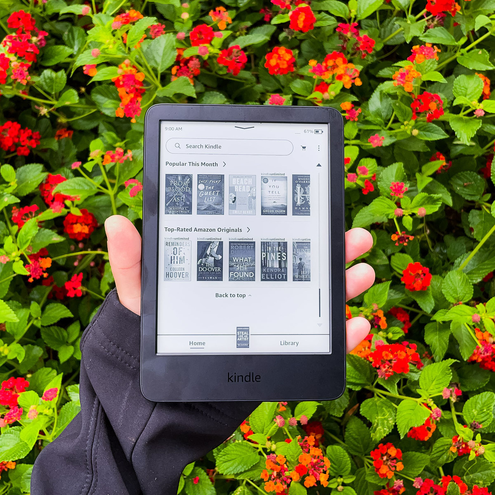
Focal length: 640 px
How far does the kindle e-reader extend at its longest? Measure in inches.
6.2 inches.
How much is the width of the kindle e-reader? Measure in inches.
4.3 inches.
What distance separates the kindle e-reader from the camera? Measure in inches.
13.7 inches.
